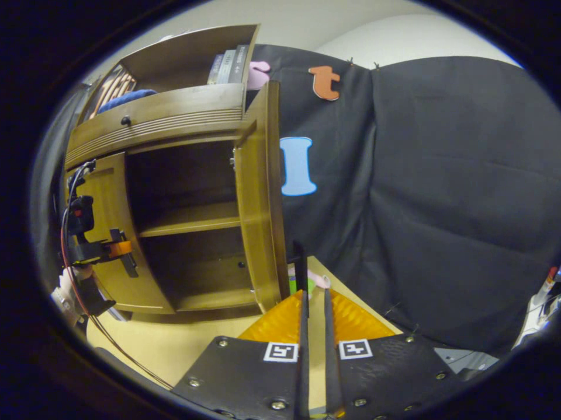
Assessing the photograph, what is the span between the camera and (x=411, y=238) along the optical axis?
0.719 metres

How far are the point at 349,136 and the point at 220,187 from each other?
0.687 metres

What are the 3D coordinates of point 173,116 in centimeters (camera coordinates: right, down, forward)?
(-24.4, -22.7, 31.0)

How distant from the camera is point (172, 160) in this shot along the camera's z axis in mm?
567

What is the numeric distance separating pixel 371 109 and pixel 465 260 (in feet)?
3.292

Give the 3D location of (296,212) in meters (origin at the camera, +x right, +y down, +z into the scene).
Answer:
(0.076, 0.011, 0.879)

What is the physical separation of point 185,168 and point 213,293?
50.1cm

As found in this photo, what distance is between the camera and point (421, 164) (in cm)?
63.5

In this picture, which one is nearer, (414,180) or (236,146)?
(236,146)

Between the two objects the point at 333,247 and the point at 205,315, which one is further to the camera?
the point at 333,247

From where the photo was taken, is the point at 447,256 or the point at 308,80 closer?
the point at 447,256

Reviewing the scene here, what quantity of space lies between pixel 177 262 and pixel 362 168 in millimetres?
1069

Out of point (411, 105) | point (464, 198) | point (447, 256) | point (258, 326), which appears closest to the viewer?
point (258, 326)

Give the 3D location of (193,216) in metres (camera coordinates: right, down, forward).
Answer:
(-0.245, 0.019, 0.484)

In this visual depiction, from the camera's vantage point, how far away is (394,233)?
0.817 meters

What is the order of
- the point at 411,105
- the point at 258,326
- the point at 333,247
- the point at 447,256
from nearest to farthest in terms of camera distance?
1. the point at 258,326
2. the point at 447,256
3. the point at 411,105
4. the point at 333,247

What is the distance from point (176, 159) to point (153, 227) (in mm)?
300

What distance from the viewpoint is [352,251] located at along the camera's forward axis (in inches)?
42.03

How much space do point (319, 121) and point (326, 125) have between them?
0.043 metres

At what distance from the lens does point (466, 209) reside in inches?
17.52

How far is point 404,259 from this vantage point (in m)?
0.762

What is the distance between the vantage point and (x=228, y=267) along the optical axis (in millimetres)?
721

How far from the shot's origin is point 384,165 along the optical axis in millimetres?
845
